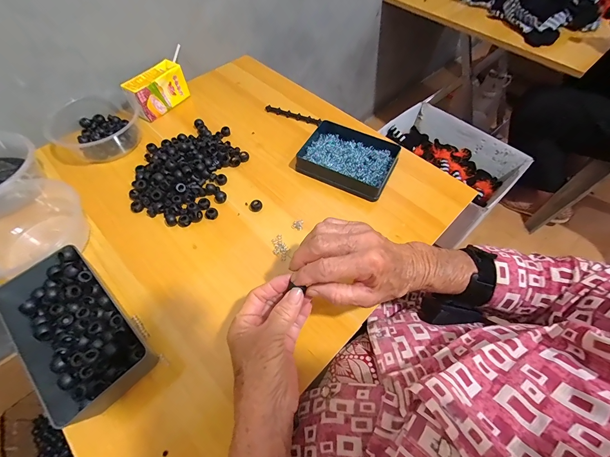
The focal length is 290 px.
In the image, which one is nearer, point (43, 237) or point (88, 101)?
point (43, 237)

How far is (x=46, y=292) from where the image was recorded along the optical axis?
339 millimetres

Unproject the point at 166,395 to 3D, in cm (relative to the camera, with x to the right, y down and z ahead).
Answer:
(-14.7, 17.8, 30.5)

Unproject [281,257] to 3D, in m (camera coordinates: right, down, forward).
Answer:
(-0.032, 0.040, 0.397)

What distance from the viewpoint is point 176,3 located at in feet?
1.765

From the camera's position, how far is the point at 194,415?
298mm

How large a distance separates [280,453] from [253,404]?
47mm

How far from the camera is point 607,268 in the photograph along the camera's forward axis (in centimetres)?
29.8

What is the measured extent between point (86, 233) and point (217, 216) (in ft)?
0.612

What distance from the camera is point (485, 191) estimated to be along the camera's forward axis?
0.880 metres

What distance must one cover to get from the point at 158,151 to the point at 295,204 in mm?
257

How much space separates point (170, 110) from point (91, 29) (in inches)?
6.27

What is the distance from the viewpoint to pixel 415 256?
0.306 meters

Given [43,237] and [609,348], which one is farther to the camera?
[43,237]

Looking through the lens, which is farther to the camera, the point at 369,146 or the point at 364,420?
the point at 369,146

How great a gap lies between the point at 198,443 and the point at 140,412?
0.068 m

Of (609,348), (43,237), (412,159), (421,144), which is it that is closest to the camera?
(609,348)

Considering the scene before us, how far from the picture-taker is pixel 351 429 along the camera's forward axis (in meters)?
0.267

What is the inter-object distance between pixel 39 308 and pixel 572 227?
1.547m

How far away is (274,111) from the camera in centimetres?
56.7

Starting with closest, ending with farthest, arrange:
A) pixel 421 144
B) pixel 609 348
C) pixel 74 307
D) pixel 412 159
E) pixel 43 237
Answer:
1. pixel 609 348
2. pixel 74 307
3. pixel 43 237
4. pixel 412 159
5. pixel 421 144

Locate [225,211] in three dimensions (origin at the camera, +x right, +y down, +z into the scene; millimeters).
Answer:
(-122, -27, 439)

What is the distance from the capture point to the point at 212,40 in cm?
60.8
